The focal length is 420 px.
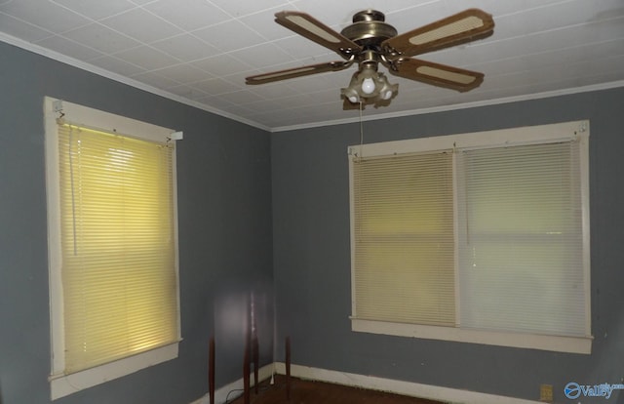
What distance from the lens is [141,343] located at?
2869mm

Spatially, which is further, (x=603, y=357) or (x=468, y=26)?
(x=603, y=357)

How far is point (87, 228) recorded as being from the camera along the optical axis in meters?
2.55

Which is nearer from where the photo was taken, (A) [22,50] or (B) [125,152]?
(A) [22,50]

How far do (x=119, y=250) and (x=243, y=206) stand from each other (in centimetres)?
139

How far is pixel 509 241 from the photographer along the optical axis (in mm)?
3379

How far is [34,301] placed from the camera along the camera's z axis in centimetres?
229

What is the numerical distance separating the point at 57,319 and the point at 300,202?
241cm

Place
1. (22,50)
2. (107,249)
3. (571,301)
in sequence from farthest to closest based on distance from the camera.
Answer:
(571,301), (107,249), (22,50)

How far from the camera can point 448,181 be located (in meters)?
3.58

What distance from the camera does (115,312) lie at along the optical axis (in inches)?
107

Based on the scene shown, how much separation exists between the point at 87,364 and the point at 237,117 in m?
2.33

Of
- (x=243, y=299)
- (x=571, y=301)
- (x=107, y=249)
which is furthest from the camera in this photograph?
(x=243, y=299)

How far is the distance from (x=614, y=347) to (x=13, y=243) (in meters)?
4.00

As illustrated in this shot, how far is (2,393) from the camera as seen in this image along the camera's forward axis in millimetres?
2139

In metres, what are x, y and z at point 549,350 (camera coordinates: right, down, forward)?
(1.85, 1.16, 3.24)

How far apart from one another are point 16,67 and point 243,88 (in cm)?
137

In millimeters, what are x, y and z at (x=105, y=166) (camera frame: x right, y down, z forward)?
(-1331, -230, 2689)

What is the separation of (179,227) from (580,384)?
10.8ft

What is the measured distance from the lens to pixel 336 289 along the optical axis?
4066 millimetres

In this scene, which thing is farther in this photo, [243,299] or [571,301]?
[243,299]

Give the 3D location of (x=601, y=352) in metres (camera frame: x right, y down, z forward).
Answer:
(2.16, 1.12, 3.11)

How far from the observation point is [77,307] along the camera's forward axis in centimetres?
248
